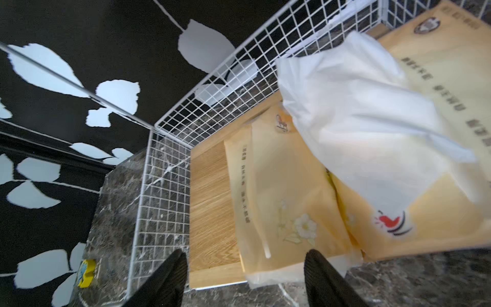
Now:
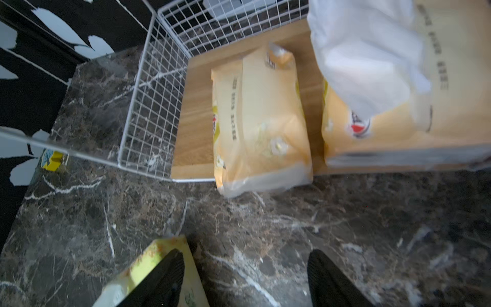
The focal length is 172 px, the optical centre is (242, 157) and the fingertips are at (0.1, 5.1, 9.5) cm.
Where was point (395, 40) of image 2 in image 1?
[393, 104]
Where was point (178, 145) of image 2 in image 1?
[192, 245]
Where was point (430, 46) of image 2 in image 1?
[445, 103]
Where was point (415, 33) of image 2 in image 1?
[416, 92]
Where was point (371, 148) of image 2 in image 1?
[425, 248]
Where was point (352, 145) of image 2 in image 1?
[391, 247]
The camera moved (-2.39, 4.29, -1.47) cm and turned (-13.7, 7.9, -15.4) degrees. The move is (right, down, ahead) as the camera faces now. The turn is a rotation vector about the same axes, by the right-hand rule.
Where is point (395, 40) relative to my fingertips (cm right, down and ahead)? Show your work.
In image 1: (393, 104)
Lens distortion: small
Corrected for the turn = (393, 104) rotated by (13.7, -7.9, 15.4) degrees = (378, 104)
Shift in y = 104 - 40 = 64 px
Pixels from centre = 104 - 157 = -53 px
Depth = (focal length * move down - pixels from centre * move ahead) / shift = (172 * 4.29 - (-53) * (-1.47)) / 64 = (737.88 - 77.91) / 64 = 659.97 / 64 = 10.3 cm
Right of the camera ≈ 9.1 cm
Down from the camera ≈ -6.6 cm
From the fingertips = (right, down, depth) - fingertips = (9.1, -6.6, 10.3) - (0.1, 5.1, 9.5) = (9.0, -11.7, 0.8) cm
Would the fingertips close on that exact spot? no
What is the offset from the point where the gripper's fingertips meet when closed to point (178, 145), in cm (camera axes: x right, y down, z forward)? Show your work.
In image 1: (192, 245)
Lens distortion: small, but non-square pixels can throw off triangulation
Estimated depth ≈ 24.0 cm
Right of the camera ≈ -9.0 cm
Down from the camera ≈ -1.5 cm
From the fingertips = (right, down, depth) - fingertips = (-9.0, -1.5, 24.0) - (0.1, 5.1, 9.5) = (-9.1, -6.6, 14.5) cm
Would the fingertips close on that exact spot? no
